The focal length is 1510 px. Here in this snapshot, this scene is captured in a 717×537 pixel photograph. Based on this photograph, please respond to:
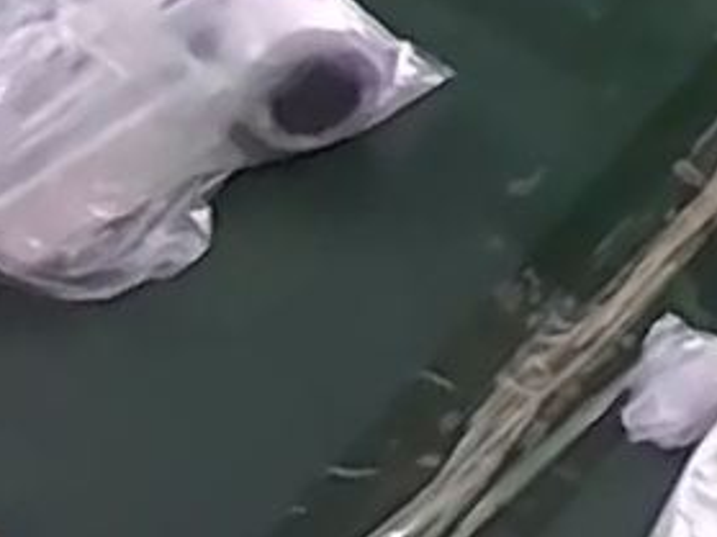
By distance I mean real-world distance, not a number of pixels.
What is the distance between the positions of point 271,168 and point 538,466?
184mm

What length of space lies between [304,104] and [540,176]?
0.099 meters

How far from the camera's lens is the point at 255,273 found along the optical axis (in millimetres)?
636

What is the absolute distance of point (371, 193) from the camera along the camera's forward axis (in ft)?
2.059

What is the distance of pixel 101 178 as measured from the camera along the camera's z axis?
60.0 centimetres

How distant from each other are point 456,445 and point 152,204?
0.533ft

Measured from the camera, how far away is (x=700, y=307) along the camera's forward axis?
0.544 m

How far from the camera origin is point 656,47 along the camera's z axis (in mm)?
638

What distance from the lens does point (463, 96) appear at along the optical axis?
644mm

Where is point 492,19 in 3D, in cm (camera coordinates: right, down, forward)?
(5.9, -11.1, 66.9)

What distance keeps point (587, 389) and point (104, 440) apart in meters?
0.204

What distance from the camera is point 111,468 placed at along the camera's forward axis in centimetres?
62.9

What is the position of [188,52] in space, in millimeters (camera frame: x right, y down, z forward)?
(-65, -84, 599)

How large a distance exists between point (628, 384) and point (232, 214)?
0.191 meters

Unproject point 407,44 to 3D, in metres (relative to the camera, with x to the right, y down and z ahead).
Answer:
(0.020, -0.094, 0.633)

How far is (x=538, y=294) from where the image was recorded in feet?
1.877

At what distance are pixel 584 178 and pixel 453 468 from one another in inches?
5.48

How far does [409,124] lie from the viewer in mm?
638
